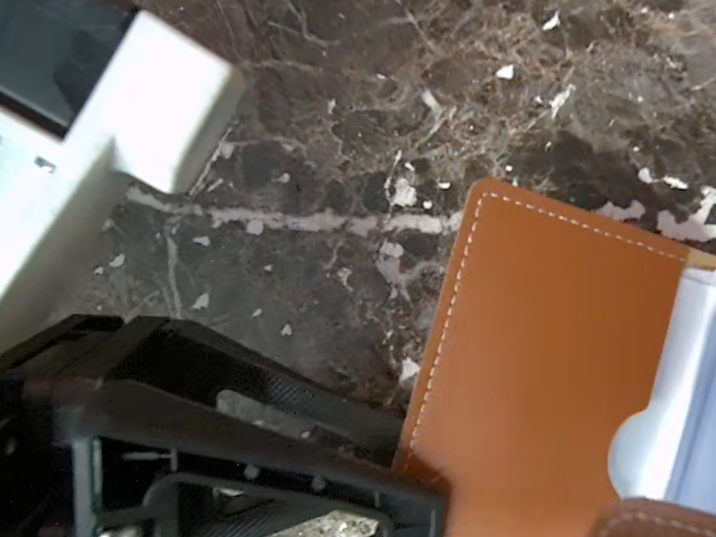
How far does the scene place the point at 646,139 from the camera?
0.189 m

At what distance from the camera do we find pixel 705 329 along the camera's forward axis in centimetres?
15.4

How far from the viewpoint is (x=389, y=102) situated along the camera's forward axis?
25.1cm

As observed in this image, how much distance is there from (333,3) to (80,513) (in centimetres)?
19.3

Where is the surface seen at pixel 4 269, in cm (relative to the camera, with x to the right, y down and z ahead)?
(-6.8, 0.1, 16.3)

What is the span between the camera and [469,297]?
167 mm

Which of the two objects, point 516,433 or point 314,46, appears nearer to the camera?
point 516,433

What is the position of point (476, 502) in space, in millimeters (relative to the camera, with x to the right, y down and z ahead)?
(30, 55, 169)

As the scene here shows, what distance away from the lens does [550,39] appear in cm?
21.5

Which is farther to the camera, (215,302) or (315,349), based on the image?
(215,302)

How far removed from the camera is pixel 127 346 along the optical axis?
0.628 feet

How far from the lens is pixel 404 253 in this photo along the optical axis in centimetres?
23.7

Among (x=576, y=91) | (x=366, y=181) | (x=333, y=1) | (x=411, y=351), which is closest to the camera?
(x=576, y=91)

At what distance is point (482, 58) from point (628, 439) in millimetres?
128

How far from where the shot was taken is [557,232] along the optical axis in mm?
162

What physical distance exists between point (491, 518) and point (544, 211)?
0.073 meters

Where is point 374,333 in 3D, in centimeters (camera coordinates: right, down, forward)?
(0.8, 2.1, 23.9)

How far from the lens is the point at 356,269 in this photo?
0.249m

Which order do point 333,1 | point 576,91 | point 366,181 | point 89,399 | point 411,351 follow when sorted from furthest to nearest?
point 333,1, point 366,181, point 411,351, point 576,91, point 89,399

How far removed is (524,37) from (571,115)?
0.104 feet

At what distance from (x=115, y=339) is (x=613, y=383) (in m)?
0.127

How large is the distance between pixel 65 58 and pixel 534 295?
0.109 meters

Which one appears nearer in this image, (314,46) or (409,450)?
(409,450)
